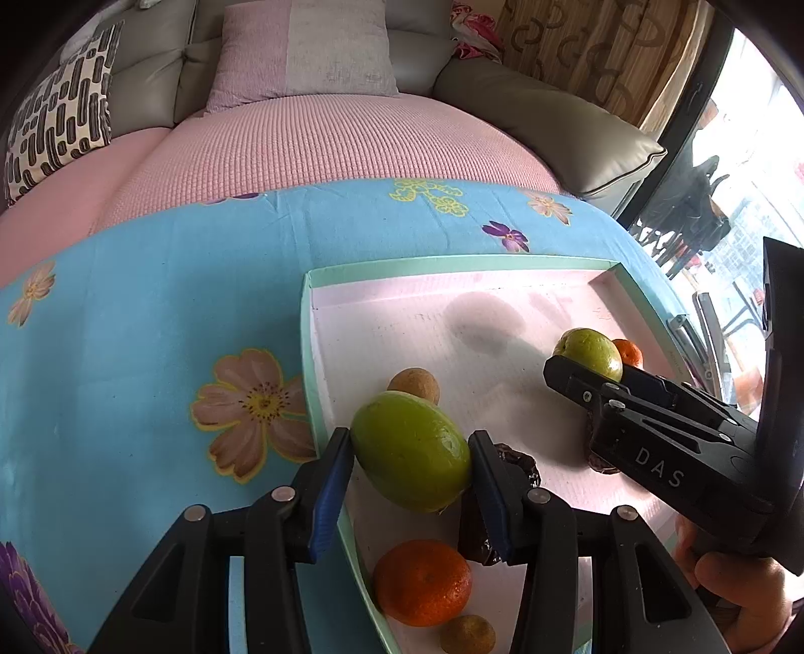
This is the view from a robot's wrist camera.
Q: Hey, which is nearer the camera, the round orange mandarin at 421,581 or the pink waffle-weave seat cover at 327,146? Use a full sentence.
A: Of the round orange mandarin at 421,581 and the pink waffle-weave seat cover at 327,146, nearest the camera position is the round orange mandarin.
Q: Depth reading at the smooth green oval mango at 411,451, in cm? Use a full sentence.
A: The distance from the camera to the smooth green oval mango at 411,451 is 9.8 cm.
Q: Measure the width of the smooth green oval mango at 411,451 from the image. Measure in cm. Use a full sentence.
A: Edge to edge, the smooth green oval mango at 411,451 spans 3.7 cm.
Q: Work out how far the blue flower-printed cloth at 151,312 is from the camera's viewpoint. Measure in cm. Use a full sentence.
A: From the look of it, the blue flower-printed cloth at 151,312 is 15.3 cm from the camera.
